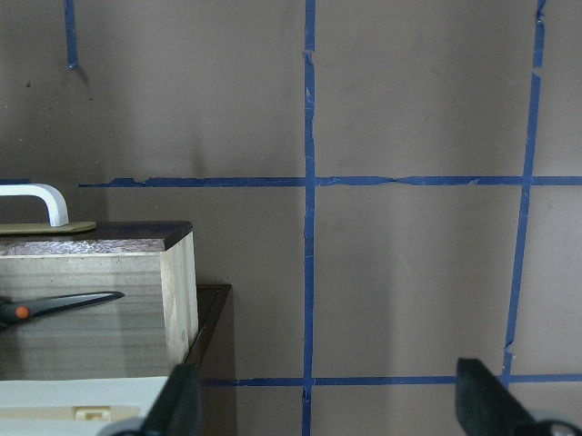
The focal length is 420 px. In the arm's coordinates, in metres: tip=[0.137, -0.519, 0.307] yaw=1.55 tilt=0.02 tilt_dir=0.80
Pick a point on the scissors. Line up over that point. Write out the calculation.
Scissors: at (15, 312)
Going straight down, the gripper lands at: (300, 235)
Offset right in the image ≈ -0.228 m
Offset up in the image ≈ -0.033 m
Image right, in the arm's axes = (cos(yaw), sin(yaw)) = (cos(1.55), sin(1.55)) = (0.021, 1.000)
Image up, in the arm's axes = (-sin(yaw), cos(yaw)) = (-1.000, 0.021)
Move = offset right * image right + offset up * image up = -0.228 * (0.021, 1.000) + (-0.033) * (-1.000, 0.021) = (0.028, -0.229) m
Target = tip + move = (0.137, -0.519) + (0.028, -0.229) = (0.165, -0.748) m
Length of the move = sqrt(0.028^2 + (-0.229)^2) = 0.231 m
Lined up already (within 0.02 m)? 0.231 >= 0.02, so no
